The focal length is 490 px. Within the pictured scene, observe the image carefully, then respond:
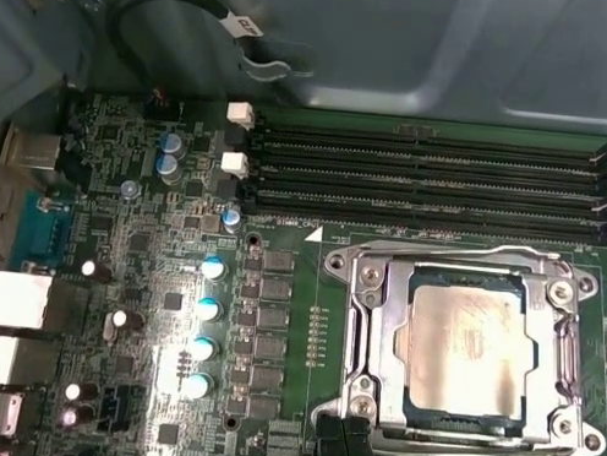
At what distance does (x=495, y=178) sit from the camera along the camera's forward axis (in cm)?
18.8

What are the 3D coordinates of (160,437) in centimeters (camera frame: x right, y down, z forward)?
(-4.9, 7.2, 16.4)

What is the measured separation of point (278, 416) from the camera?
0.543ft

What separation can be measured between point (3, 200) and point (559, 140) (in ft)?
0.68

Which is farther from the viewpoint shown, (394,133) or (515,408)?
(394,133)

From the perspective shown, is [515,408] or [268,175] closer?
[515,408]

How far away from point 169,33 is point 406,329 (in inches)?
5.06

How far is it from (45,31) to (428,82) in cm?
12.6

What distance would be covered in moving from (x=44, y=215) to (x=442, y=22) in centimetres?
15.2

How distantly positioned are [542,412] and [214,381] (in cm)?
11.4

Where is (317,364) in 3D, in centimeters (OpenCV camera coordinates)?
(0.5, 4.9, 17.1)

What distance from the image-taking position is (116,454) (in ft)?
0.54

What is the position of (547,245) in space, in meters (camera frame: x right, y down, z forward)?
(0.093, 0.007, 0.183)

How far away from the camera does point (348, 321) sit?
0.17 meters

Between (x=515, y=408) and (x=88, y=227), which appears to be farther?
(x=88, y=227)

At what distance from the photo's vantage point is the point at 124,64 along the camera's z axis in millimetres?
167

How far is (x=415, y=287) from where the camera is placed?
174 millimetres

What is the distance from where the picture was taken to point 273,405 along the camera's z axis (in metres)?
0.16

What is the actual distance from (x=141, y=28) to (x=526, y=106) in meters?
0.14

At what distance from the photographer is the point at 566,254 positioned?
0.18 metres

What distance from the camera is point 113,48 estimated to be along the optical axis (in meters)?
0.17
